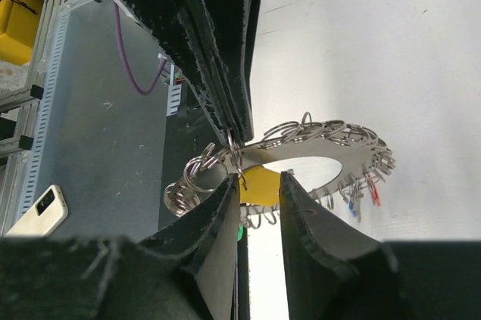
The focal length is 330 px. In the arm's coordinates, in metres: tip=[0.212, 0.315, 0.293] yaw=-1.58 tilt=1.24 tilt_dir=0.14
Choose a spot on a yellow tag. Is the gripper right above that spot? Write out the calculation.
Yellow tag: at (262, 178)
Going straight down, the gripper lands at: (357, 224)
Gap right in the image: about -0.009 m
Gap up in the image: about 0.007 m
Image right, in the arm's axes = (cos(yaw), sin(yaw)) = (cos(-1.58), sin(-1.58)) = (-0.009, -1.000)
Image up, in the arm's axes = (-sin(yaw), cos(yaw)) = (1.000, -0.009)
Move = gap right * image right + gap up * image up = -0.009 * (-0.009, -1.000) + 0.007 * (1.000, -0.009) = (0.007, 0.009) m
Goal = tip + move = (0.212, 0.315) + (0.007, 0.009) = (0.219, 0.324) m
Length of the move = sqrt(0.007^2 + 0.009^2) = 0.011 m
Lined up (within 0.02 m)? 0.011 < 0.02, so yes
